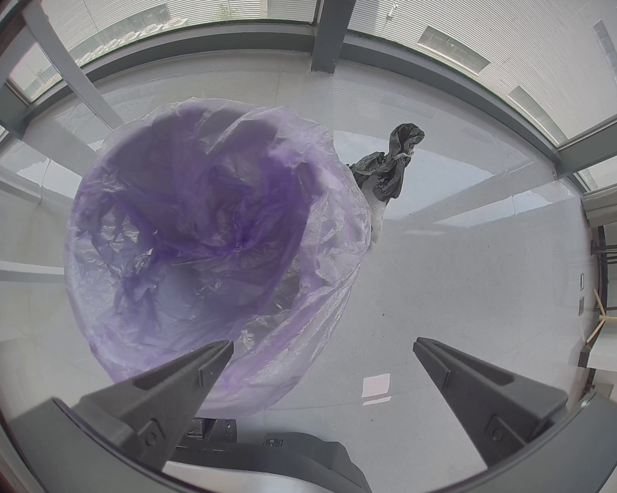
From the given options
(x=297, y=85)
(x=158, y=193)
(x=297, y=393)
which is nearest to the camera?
(x=158, y=193)

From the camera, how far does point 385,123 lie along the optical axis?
418 millimetres

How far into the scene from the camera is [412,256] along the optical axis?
38.0cm

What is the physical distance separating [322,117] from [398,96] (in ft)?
0.852

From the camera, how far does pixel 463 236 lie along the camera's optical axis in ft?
1.320

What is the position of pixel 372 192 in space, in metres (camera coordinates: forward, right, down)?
(0.299, 0.102, -0.087)

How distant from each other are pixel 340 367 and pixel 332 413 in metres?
0.109

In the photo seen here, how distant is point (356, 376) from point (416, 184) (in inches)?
17.23

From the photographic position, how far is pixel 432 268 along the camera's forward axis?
15.03 inches

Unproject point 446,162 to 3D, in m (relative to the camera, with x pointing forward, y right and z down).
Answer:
(0.426, 0.369, -0.228)

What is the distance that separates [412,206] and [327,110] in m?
0.299

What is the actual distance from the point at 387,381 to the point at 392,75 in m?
0.814

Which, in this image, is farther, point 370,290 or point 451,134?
point 451,134

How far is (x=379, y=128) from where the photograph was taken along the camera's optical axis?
0.414 m

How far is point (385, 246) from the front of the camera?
0.377 m

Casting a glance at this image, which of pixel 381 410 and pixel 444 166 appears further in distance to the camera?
pixel 444 166

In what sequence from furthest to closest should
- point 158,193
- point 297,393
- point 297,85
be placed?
point 297,85 → point 297,393 → point 158,193

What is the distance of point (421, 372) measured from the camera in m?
0.348

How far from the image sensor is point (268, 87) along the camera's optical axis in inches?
15.50

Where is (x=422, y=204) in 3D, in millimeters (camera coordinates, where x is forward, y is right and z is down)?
(400, 260, -98)

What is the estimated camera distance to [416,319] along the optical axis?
1.191ft

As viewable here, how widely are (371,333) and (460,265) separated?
277 millimetres

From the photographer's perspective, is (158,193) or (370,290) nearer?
(158,193)
